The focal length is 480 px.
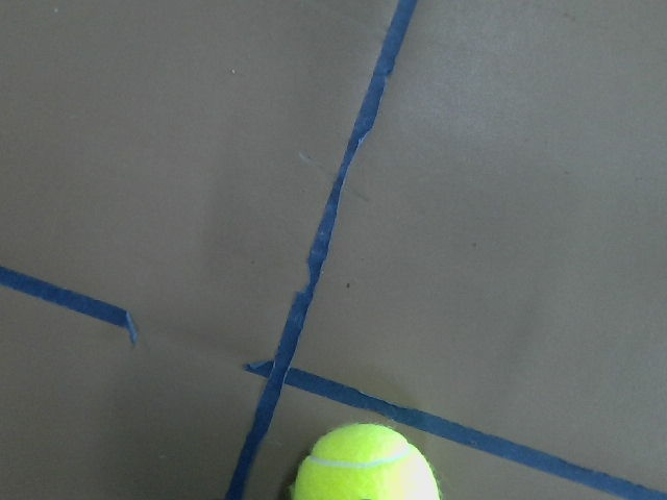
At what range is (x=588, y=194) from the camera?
0.897ft

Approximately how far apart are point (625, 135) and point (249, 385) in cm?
25.7

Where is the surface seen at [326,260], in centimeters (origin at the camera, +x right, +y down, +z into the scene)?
(-0.5, 0.7, 27.4)

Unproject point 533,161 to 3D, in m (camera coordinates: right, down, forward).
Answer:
(0.113, -0.049, 0.275)

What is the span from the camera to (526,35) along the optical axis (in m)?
0.278

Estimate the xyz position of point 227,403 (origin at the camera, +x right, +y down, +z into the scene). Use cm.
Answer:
(-6.0, 8.7, 27.1)

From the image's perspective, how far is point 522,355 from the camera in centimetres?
27.0

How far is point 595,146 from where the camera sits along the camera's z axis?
0.274 metres

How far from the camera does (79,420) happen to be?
0.892 ft

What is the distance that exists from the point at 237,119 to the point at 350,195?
7.9 centimetres

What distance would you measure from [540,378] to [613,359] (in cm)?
4.2

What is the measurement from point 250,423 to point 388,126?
0.186 meters

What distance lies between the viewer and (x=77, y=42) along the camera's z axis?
0.282 metres

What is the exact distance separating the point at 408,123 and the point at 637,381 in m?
0.194

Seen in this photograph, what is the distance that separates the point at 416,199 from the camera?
0.275 meters

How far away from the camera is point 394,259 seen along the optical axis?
0.273 meters

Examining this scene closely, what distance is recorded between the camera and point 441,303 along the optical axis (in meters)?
0.272

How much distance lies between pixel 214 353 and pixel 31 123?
0.172 meters
